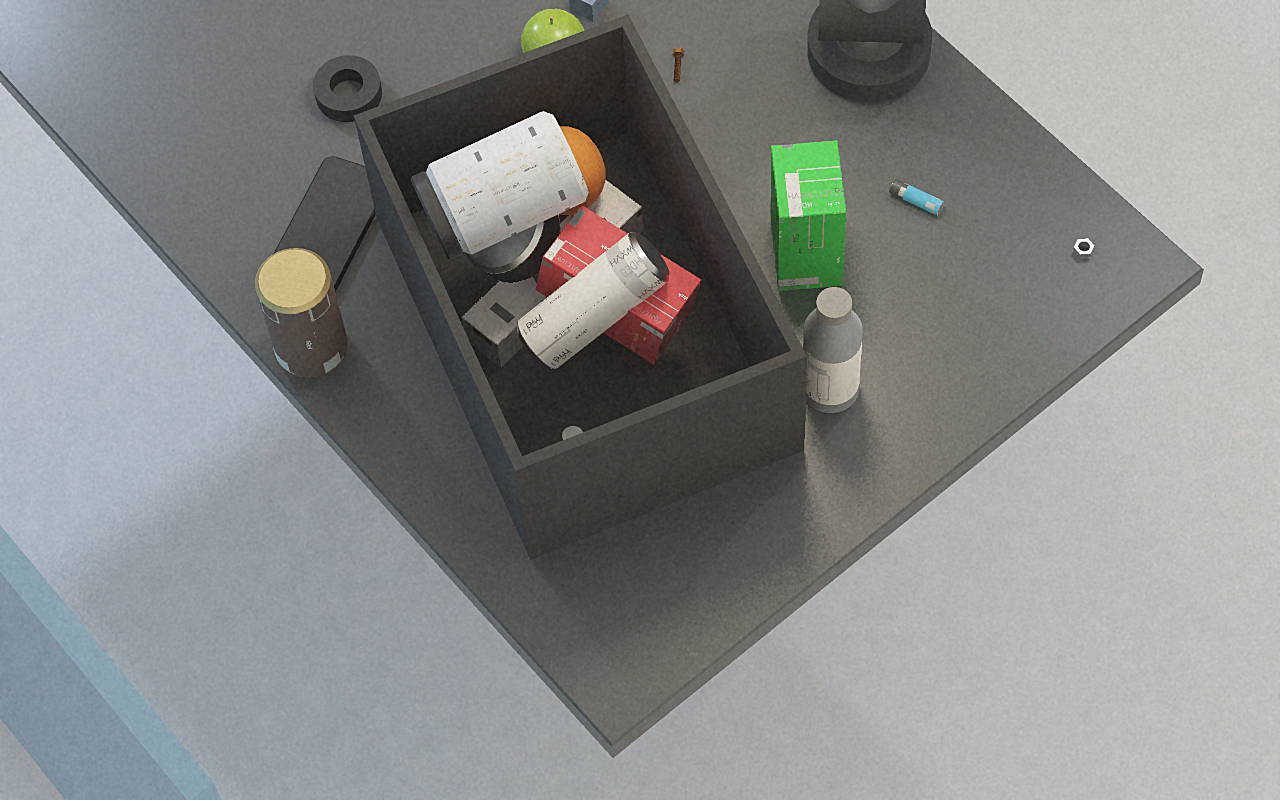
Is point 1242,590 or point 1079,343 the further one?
point 1242,590

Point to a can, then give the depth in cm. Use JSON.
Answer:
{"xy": [592, 300], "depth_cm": 241.8}

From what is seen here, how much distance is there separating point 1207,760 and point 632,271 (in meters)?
1.093

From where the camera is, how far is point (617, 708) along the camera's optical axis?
2393 mm

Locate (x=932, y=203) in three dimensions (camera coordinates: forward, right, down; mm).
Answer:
(2601, 267, -179)

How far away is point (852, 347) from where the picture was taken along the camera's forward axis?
242.7 centimetres

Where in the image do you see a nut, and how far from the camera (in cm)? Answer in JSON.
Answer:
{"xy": [1082, 253], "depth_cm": 257.6}

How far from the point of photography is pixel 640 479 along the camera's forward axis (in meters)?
2.418

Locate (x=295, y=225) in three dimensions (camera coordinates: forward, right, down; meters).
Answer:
(2.622, -0.317, -0.161)

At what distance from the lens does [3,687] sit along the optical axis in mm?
2777

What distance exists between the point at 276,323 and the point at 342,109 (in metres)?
0.286

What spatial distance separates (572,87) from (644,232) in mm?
151

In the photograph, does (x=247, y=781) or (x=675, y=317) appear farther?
(x=247, y=781)

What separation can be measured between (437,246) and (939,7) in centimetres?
122.5

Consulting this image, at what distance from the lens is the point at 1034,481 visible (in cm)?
331.2

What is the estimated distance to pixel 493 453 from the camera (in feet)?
7.949

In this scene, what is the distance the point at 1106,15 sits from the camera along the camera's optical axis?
362.0 cm

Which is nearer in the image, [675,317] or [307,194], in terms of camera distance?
[675,317]

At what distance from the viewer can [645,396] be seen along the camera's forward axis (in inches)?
99.60
